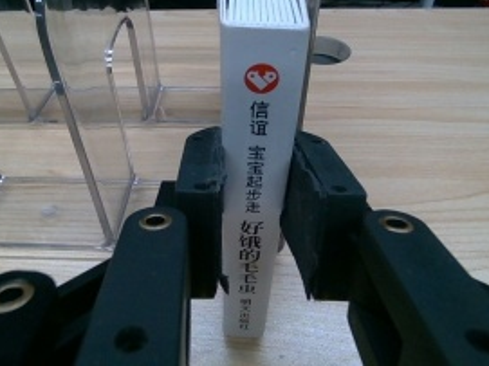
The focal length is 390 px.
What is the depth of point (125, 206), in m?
0.201
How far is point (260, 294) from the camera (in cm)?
12.5
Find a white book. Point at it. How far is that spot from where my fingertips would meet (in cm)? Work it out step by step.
Where the fingertips would meet: pixel (252, 172), depth ≈ 11.2 cm
White book: pixel (262, 6), depth ≈ 7.3 cm
Forward = object depth - fingertip depth = 7.3 - 11.2 = -3.9 cm
Right of the fingertips ≈ -0.1 cm
Down from the fingertips ≈ -3.3 cm
Straight-line distance = √(forward² + right² + down²) = √((-3.9)² + (-0.1)² + (-3.3)²) = 5.1 cm
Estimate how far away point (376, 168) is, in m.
0.225
